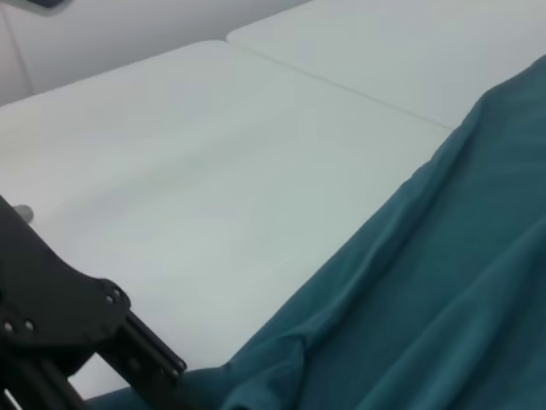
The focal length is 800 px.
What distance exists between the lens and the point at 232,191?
0.59 m

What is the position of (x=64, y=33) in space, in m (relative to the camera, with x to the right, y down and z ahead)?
(-0.226, -0.185, 0.891)

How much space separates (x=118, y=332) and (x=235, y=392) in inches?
2.60

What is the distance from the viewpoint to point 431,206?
520 mm

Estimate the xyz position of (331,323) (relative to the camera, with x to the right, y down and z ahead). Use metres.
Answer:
(0.031, 0.063, 0.425)

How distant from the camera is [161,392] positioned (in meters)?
0.36

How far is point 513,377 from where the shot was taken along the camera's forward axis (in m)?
0.37

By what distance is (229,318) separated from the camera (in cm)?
45.7

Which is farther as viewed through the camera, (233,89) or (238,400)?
(233,89)

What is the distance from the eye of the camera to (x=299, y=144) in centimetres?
64.0

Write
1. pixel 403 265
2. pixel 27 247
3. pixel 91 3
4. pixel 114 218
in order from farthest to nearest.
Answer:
pixel 91 3 > pixel 114 218 > pixel 403 265 > pixel 27 247

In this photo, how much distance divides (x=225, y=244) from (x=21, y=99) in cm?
46.4

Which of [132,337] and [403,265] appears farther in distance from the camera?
[403,265]

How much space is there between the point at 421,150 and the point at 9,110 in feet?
1.42

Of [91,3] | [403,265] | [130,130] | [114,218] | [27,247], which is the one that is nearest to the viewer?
[27,247]

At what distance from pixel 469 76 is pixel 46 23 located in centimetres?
45.7

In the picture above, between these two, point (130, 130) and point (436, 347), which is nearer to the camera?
point (436, 347)

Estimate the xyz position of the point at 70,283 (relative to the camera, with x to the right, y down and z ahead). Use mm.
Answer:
(-88, 34, 352)

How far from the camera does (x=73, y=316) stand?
1.109 ft

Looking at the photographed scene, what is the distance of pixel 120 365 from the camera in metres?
0.37

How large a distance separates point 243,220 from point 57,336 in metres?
0.24

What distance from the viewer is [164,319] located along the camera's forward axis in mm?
467

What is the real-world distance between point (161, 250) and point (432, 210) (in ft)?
0.59
